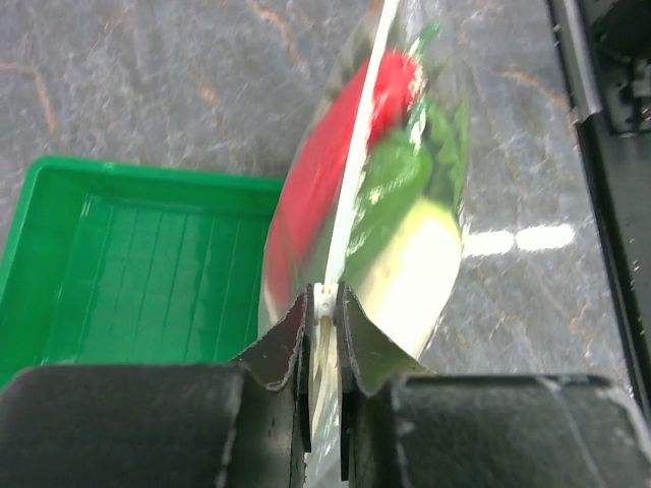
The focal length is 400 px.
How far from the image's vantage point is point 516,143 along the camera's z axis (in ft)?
1.290

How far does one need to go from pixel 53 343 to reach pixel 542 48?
0.570 m

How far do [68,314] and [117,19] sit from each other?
1.074 ft

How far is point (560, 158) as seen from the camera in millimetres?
388

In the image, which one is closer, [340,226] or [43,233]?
[340,226]

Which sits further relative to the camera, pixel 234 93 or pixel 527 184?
pixel 234 93

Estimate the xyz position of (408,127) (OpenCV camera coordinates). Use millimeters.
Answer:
(35, -53, 180)

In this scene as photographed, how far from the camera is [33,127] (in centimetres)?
42.1

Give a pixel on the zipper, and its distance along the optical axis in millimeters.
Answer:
(358, 153), 156 millimeters

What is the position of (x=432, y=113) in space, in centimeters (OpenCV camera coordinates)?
(4.8, -6.2, 18.7)

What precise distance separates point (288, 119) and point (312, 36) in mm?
101

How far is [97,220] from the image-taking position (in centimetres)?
39.3

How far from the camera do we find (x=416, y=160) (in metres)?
0.179

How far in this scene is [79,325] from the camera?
37.4 centimetres

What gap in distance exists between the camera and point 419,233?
18.8cm

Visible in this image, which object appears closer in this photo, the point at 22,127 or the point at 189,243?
the point at 189,243

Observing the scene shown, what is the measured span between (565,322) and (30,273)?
1.567 feet

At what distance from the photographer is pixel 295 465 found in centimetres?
6.8
